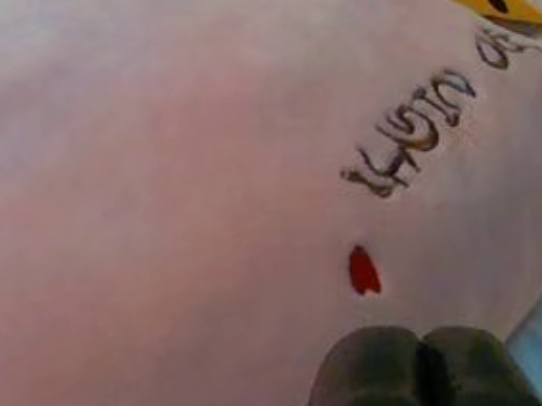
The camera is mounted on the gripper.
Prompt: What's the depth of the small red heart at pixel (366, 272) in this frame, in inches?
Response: 7.1 inches

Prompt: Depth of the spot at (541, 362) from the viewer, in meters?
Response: 0.243 meters

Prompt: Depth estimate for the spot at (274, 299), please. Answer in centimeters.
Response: 16.8 centimeters

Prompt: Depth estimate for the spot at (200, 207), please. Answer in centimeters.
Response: 17.5 centimeters

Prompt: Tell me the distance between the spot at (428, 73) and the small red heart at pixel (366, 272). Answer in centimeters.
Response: 7.7 centimeters

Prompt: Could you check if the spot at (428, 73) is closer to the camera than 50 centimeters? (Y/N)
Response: Y

